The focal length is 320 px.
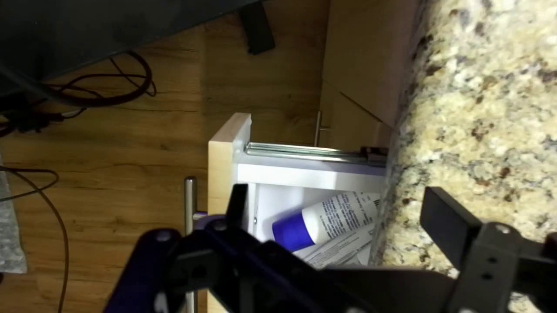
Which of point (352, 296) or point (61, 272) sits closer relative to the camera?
point (352, 296)

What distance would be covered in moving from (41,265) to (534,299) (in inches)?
60.25

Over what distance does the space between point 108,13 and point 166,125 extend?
78.1 centimetres

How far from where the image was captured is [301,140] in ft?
3.38

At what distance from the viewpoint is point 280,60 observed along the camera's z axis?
3.131ft

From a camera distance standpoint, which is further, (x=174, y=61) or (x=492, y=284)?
(x=174, y=61)

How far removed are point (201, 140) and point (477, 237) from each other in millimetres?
987

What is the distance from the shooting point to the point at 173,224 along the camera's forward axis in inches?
44.99

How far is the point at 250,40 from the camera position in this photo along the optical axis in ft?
2.95

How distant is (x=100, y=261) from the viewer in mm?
1201

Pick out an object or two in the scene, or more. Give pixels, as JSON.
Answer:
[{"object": "metal bar handle", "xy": [190, 201]}, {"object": "blue-capped bottle", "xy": [324, 219]}, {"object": "cabinet", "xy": [363, 61]}]

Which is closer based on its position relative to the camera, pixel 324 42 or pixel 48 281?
pixel 324 42

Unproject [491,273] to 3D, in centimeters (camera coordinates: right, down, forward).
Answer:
(5.7, 3.1, 8.6)

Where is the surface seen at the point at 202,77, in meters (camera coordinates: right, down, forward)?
(-0.233, -0.248, 0.974)

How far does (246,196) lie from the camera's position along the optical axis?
140mm

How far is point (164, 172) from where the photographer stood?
1.08 metres

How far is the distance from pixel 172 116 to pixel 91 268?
2.279ft

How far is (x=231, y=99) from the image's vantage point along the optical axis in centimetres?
99.4
